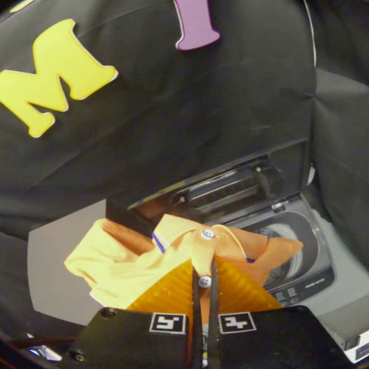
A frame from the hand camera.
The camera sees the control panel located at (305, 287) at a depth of 34.7 centimetres.
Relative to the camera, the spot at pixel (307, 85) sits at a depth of 51.6 centimetres.
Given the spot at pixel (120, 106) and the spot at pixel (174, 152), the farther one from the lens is the spot at pixel (174, 152).
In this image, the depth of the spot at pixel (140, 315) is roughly 6.5 centimetres.
